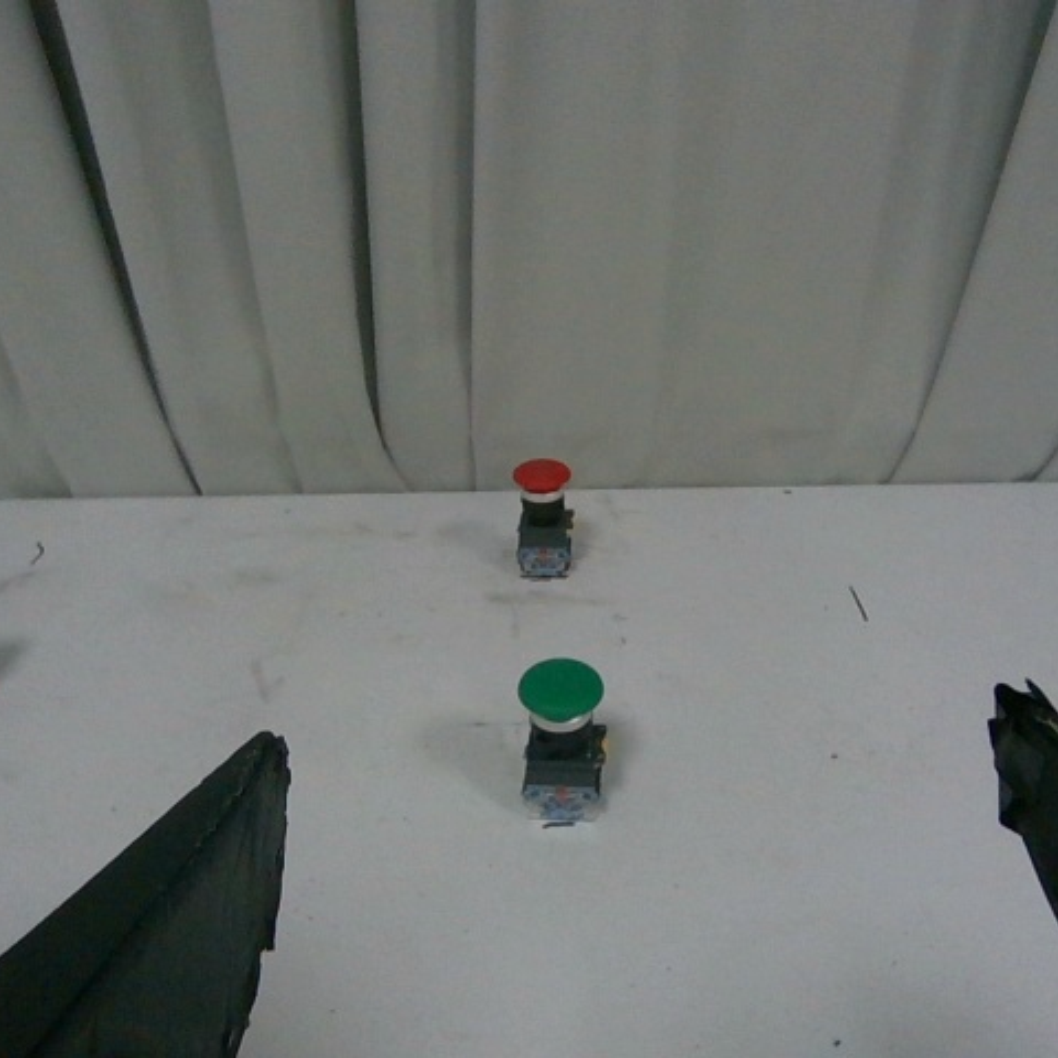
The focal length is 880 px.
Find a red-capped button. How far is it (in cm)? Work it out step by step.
Location: (541, 474)
Edge pixels: (514, 476), (569, 476)
Size in the image = 569 - 514 = 55 px
Actual size ~ 3.6 cm
Distance from the camera = focal length * actual size / size in the image = 880 * 3.6 / 55 = 57.6 cm
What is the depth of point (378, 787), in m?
0.45
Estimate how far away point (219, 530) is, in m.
0.67
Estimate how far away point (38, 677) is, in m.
0.53
